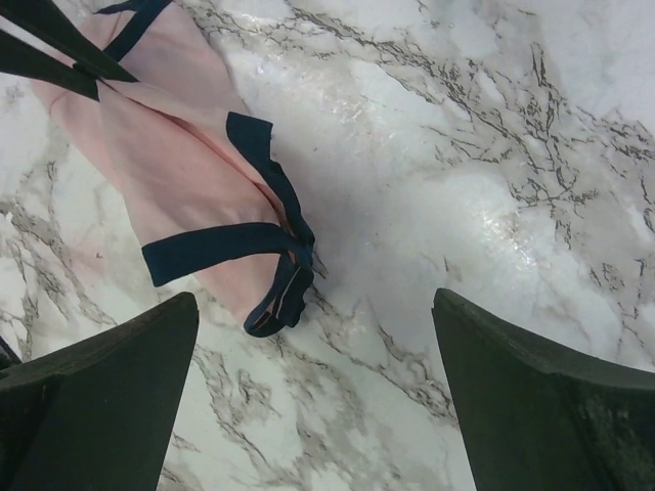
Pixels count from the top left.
the garment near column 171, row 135 lateral offset relative to the gripper: left: 58 mm
gripper advance to level with the garment: 59 mm
